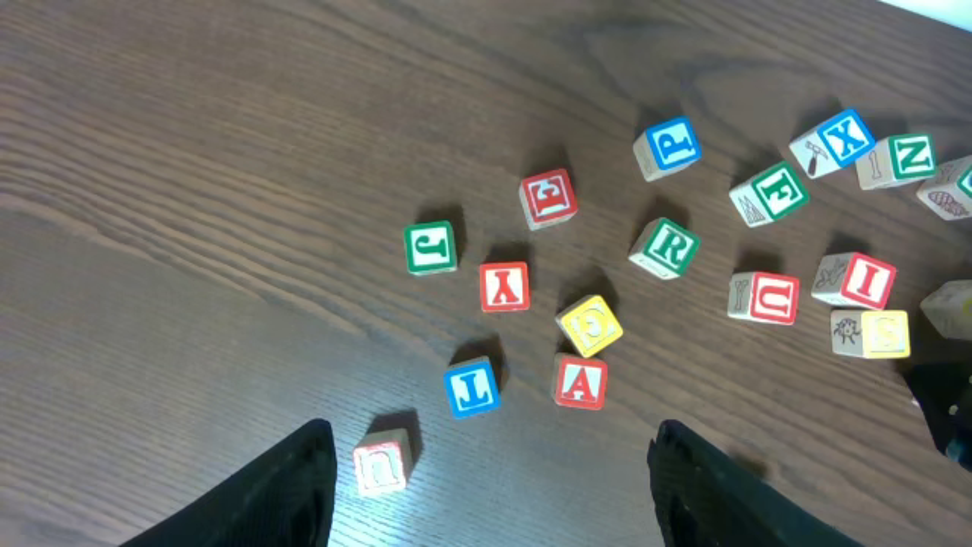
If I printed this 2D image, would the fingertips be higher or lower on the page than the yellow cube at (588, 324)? lower
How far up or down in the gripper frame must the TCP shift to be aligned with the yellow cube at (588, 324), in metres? down by 0.093 metres
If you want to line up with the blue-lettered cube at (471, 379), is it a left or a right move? left
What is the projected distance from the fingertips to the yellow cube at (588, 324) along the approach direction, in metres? approx. 0.195 metres
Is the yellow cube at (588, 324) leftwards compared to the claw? nope
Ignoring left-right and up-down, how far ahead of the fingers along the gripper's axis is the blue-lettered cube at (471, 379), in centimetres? approx. 17.8 centimetres
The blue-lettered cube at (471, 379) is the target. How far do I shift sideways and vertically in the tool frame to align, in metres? left by 0.011 metres / down by 0.123 metres
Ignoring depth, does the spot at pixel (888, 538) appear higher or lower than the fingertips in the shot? lower
